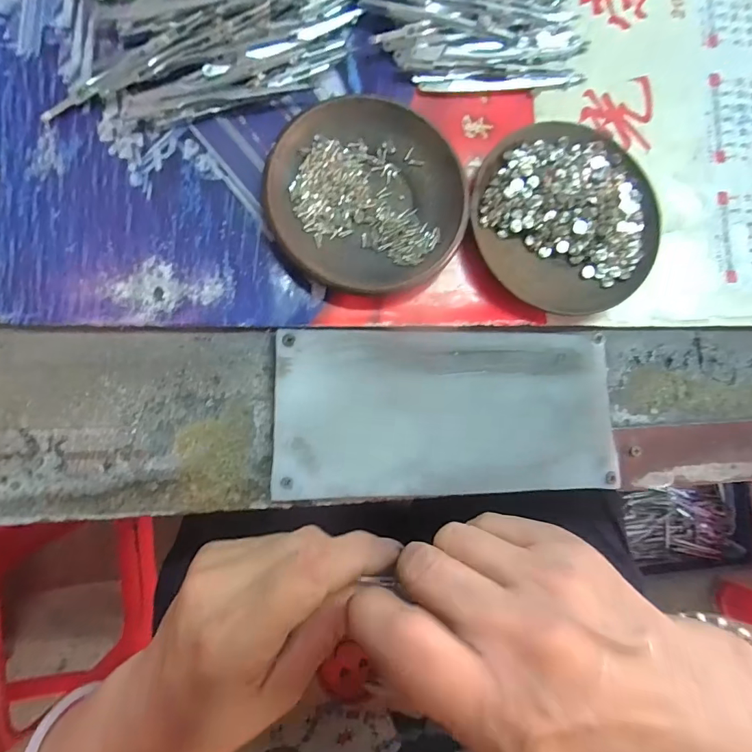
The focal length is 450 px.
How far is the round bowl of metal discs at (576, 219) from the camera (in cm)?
27.1
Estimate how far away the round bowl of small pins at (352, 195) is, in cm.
25.7
